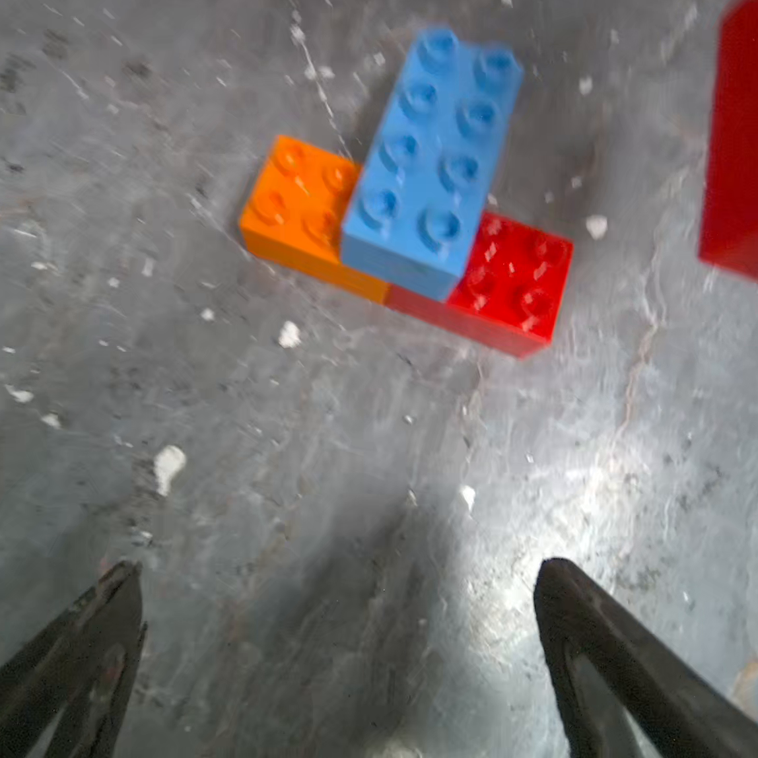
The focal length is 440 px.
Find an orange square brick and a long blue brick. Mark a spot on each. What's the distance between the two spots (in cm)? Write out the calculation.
Orange square brick: at (292, 217), depth ≈ 13.3 cm
Long blue brick: at (411, 222), depth ≈ 11.3 cm
Gap across the image ≈ 3.3 cm
Depth gap = 13.3 − 11.3 = 2.0 cm
Distance = √(gap across the image² + depth gap²) = √(3.3² + 2.0²) = 3.9 cm
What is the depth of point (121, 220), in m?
0.153
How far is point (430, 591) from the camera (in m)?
0.127
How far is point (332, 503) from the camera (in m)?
0.132
